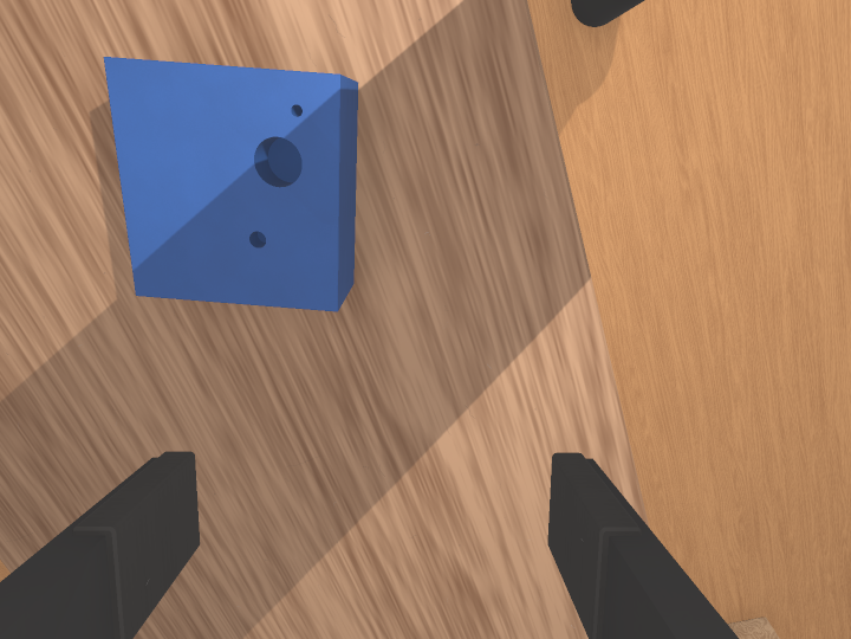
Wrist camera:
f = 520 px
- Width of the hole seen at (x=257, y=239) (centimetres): 1 cm
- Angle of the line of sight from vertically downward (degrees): 21°
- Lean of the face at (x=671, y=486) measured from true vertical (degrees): 90°
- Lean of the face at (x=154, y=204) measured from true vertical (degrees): 90°
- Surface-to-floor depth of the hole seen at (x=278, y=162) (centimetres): 2 cm
